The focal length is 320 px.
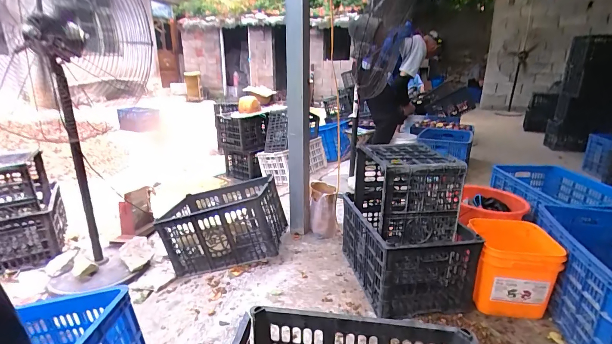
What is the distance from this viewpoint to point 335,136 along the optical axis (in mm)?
2885

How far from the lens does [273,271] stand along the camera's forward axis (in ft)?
4.40

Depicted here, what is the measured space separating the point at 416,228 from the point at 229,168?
205.4 cm

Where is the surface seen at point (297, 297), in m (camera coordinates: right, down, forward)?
(-0.031, 0.463, 1.188)

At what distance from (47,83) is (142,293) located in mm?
907

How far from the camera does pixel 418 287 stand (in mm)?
1097

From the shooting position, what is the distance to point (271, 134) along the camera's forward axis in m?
2.68

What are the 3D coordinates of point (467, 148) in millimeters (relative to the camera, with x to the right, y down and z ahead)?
(1151, -167, 2305)

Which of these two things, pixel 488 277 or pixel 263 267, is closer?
pixel 488 277

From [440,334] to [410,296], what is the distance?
16.54 inches

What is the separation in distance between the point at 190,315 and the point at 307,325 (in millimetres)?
590

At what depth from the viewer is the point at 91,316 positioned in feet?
2.56

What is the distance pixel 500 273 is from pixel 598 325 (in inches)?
9.92

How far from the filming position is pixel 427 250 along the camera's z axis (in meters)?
1.04

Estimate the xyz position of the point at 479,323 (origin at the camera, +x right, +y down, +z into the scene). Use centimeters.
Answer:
(57.1, 49.7, 106.1)

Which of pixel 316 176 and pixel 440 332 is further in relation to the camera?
pixel 316 176

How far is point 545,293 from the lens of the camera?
1.04 meters

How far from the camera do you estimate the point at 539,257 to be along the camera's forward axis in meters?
1.01

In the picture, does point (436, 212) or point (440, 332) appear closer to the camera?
point (440, 332)

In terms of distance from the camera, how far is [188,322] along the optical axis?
109.1cm

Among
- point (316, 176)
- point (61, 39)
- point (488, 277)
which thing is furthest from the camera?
point (316, 176)

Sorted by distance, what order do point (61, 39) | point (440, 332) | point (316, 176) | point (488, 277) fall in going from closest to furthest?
point (440, 332) → point (488, 277) → point (61, 39) → point (316, 176)

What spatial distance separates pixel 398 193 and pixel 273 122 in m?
1.71
